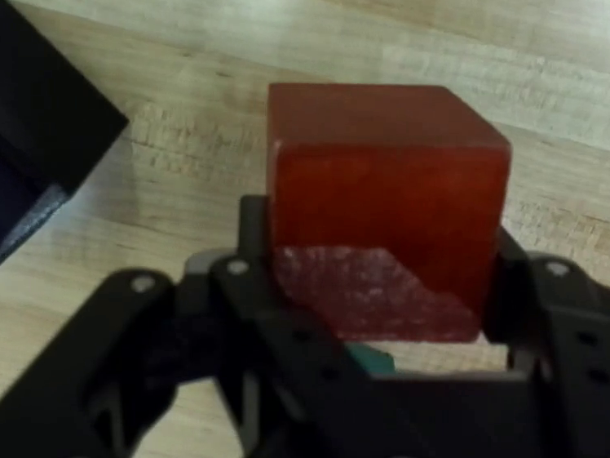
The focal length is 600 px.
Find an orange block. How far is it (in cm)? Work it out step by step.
Location: (388, 161)
Edges: (269, 210), (499, 214)
Size in the image = √((499 - 269)² + (214 - 210)²) = 230 px
Actual size ≈ 4.8 cm
Distance = focal length × actual size / size in the image = 600 × 4.8 / 230 = 12.5 cm
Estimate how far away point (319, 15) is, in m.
0.207
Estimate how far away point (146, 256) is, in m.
0.249
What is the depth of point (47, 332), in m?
0.268
